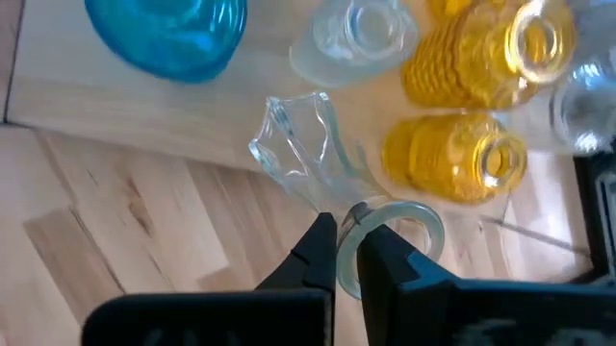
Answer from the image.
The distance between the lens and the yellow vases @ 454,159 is 192 millimetres.
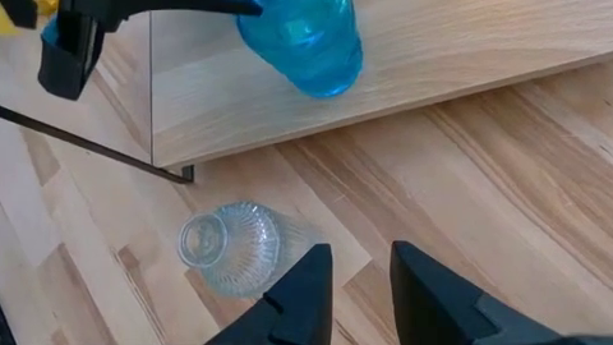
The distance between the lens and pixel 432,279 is 80 millimetres.
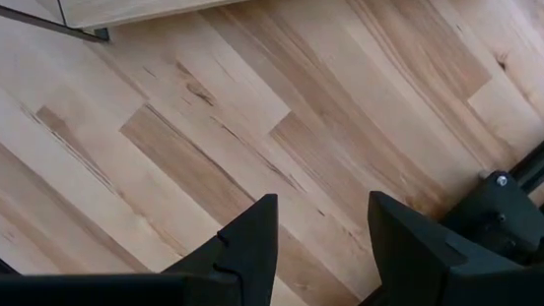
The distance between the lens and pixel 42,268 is 342 millimetres.
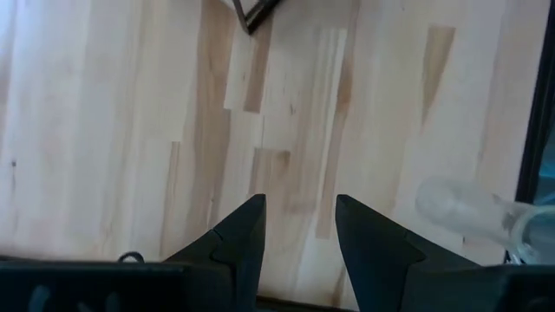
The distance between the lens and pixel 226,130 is 337 millimetres.
